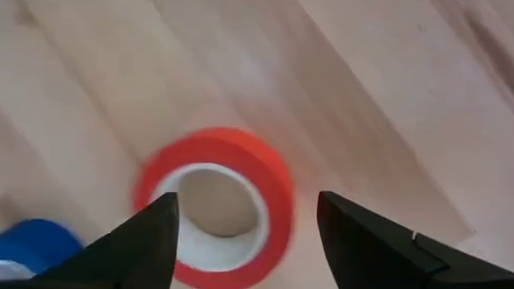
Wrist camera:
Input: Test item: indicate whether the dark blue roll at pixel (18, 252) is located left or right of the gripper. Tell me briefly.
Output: Left for the dark blue roll at pixel (18, 252).
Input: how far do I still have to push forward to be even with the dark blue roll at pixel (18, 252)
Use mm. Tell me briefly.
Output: Roughly 35 mm.
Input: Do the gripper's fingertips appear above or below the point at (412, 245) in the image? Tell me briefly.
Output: In the image, the gripper's fingertips are above the point at (412, 245).
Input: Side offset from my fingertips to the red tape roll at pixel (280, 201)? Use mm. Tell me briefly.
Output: About 11 mm to the right, I think.
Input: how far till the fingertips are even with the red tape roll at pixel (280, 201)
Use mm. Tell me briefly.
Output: 23 mm in the pointing direction.
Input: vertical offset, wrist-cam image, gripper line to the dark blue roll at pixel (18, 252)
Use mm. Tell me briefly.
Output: Around 43 mm down, I think.
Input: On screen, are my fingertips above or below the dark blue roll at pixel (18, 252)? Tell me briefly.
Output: The fingertips appear above the dark blue roll at pixel (18, 252) in the image.
